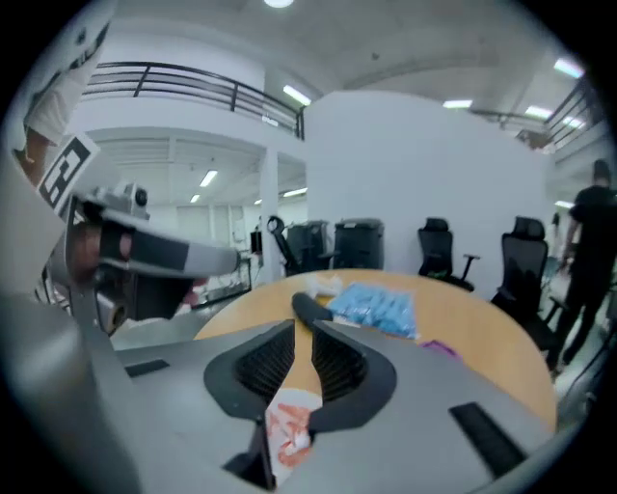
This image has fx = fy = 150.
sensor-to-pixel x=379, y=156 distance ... 179 centimetres
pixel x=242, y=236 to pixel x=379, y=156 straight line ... 477 centimetres
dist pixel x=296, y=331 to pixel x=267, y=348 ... 32 centimetres
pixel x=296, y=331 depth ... 35 centimetres
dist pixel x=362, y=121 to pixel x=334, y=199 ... 140 centimetres
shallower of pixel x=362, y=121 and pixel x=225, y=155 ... pixel x=362, y=121
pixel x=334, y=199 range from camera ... 234 centimetres
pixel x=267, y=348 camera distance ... 7 centimetres
